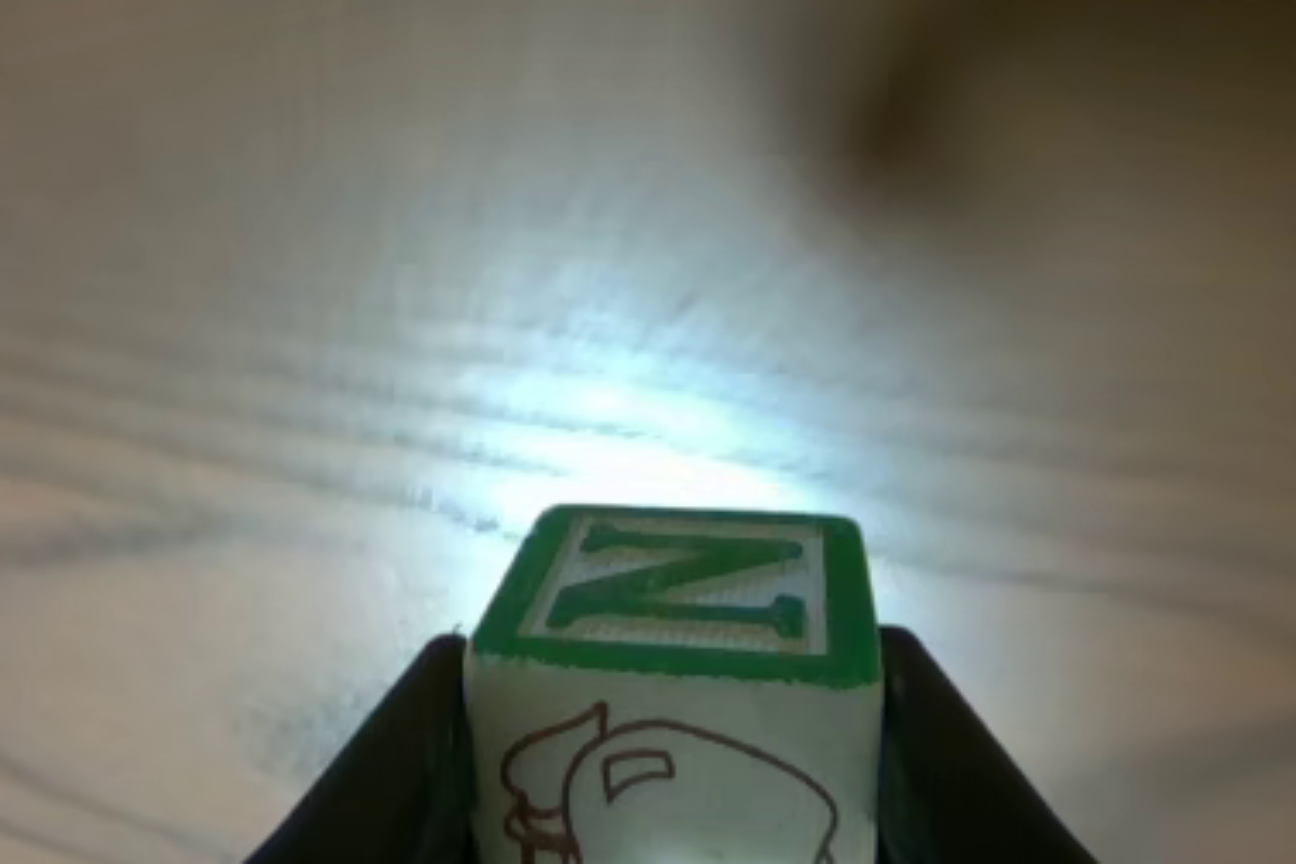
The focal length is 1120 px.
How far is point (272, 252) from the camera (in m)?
0.18
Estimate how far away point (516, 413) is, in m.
0.18
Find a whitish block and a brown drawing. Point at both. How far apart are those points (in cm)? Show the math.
Whitish block: at (673, 680), depth ≈ 8.2 cm
Brown drawing: at (618, 759), depth ≈ 8.4 cm
Offset in the image plane ≈ 0.8 cm
Depth offset = 8.4 - 8.2 = 0.2 cm
Total distance = sqrt(offset in the image plane^2 + depth offset^2) = sqrt(0.8^2 + 0.2^2) = 0.8 cm
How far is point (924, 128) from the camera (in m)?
0.15
